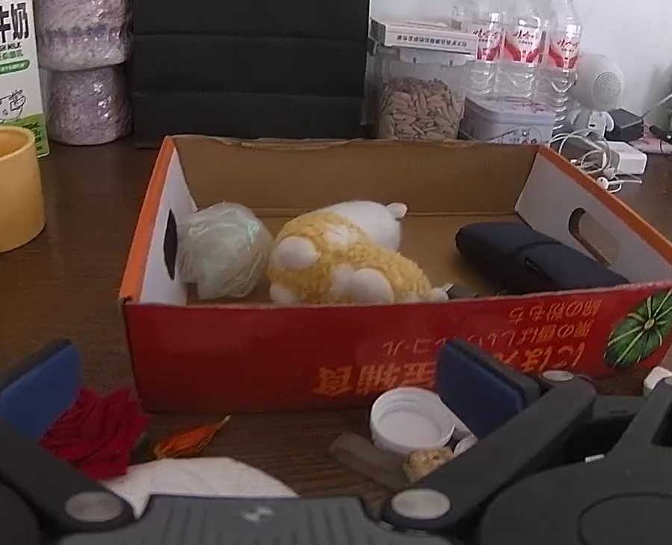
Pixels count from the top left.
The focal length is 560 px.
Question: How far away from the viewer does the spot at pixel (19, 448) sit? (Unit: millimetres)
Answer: 69 mm

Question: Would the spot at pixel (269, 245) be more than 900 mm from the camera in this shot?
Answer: No

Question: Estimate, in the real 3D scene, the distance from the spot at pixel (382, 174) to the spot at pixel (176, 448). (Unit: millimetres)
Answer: 294 mm

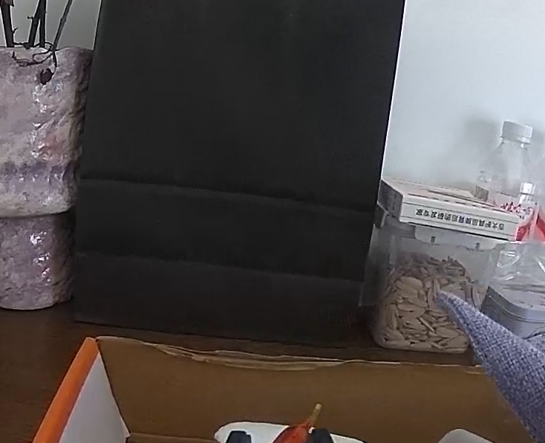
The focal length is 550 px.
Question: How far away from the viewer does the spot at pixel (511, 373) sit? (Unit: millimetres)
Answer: 169 mm

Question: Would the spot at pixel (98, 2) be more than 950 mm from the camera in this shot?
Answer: No

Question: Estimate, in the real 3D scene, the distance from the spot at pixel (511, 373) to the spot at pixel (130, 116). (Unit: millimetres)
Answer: 367 mm

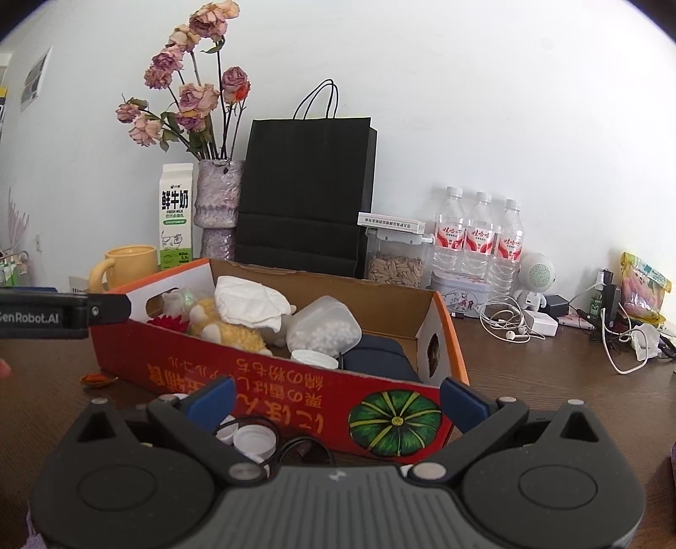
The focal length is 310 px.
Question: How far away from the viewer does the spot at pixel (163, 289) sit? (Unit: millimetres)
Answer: 334 mm

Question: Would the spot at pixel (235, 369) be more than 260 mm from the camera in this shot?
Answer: No

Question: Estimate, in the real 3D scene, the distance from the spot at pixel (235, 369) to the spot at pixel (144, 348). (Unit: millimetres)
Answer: 88 mm

